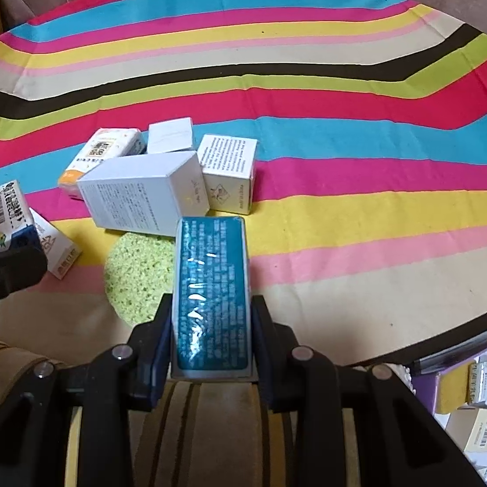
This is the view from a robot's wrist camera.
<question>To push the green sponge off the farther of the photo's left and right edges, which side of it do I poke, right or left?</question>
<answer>left</answer>
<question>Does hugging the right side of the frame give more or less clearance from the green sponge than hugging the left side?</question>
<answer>more</answer>
